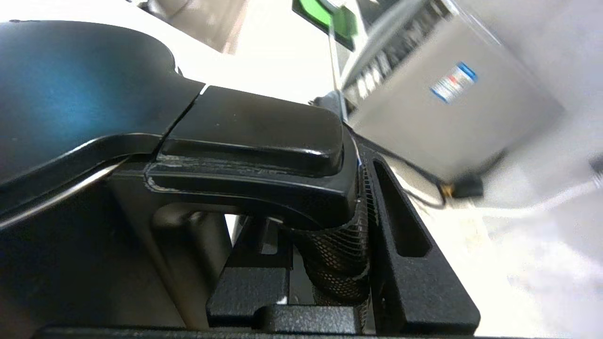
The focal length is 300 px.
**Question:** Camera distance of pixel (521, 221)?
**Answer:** approx. 61.9 centimetres

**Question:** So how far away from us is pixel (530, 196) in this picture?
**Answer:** approx. 62.5 centimetres

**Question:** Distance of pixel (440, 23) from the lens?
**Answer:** approx. 46.2 centimetres

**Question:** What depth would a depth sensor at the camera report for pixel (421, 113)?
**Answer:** approx. 58.1 centimetres

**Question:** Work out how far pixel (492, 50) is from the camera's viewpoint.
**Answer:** approx. 48.3 centimetres

